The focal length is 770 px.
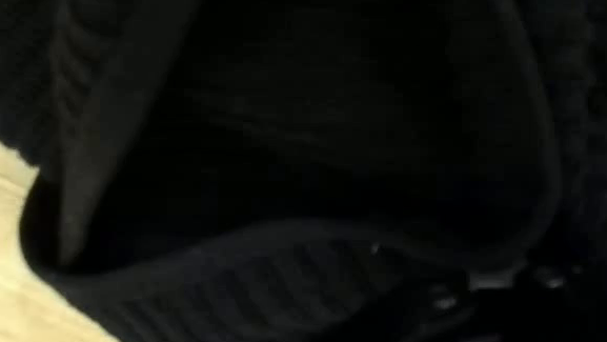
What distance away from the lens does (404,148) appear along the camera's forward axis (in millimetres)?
155

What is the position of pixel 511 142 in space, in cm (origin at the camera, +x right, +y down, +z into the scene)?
(4.0, -0.6, 14.5)

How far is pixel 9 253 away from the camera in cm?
21.4

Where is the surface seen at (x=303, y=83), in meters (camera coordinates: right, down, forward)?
(0.000, -0.018, 0.160)

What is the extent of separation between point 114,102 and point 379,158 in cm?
5.0

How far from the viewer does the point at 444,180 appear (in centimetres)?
15.3

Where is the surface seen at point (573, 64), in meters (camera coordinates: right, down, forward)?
(0.051, -0.020, 0.141)

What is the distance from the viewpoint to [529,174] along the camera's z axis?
14.3 cm

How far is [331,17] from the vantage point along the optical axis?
161mm

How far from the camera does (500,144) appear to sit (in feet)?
0.482

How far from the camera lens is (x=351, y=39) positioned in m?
0.160

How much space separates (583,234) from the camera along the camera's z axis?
13.9 cm

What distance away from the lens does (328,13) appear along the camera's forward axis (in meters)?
0.161

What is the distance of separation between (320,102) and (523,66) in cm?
4.2
